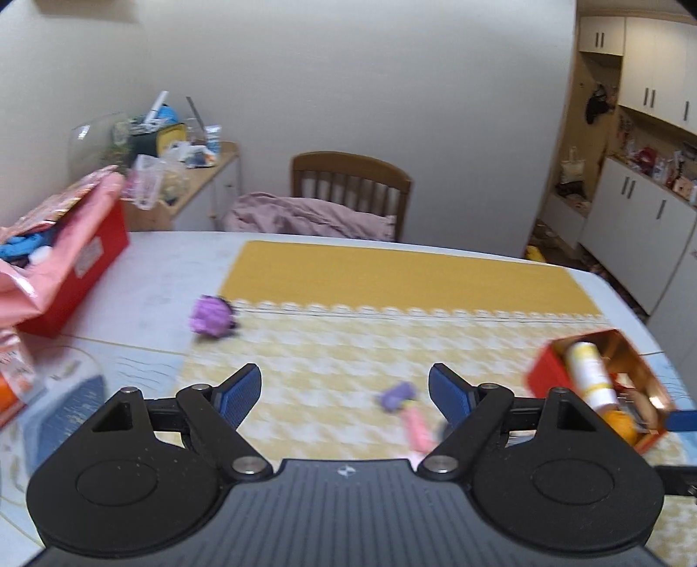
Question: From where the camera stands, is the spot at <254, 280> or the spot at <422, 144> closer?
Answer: spot at <254, 280>

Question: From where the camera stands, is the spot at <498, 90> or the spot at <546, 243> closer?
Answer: spot at <498, 90>

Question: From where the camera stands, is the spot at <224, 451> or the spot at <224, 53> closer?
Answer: spot at <224, 451>

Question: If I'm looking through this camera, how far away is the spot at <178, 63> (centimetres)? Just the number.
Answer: 85.0

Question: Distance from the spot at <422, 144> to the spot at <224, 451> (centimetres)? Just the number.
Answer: 123.5

